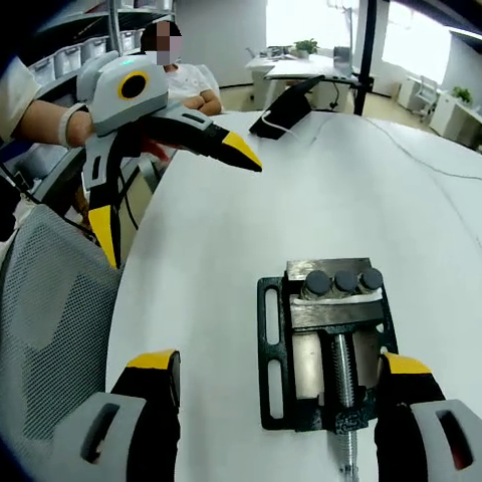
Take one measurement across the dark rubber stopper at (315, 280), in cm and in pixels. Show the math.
True size ≈ 1.8 cm
Opposite edges: (309, 274), (326, 292)
Apparent size = √((326 − 309)² + (292 − 274)²) = 25 px
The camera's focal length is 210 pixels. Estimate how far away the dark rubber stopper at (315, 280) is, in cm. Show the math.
Distance = focal length × true size ÷ apparent size = 210 × 1.8 ÷ 25 = 15.1 cm
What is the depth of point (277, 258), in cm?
24.0
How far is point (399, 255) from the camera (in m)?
0.24
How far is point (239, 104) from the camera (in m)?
2.67
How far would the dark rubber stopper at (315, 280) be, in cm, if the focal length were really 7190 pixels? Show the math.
Distance = focal length × true size ÷ apparent size = 7190 × 1.8 ÷ 25 = 517.7 cm
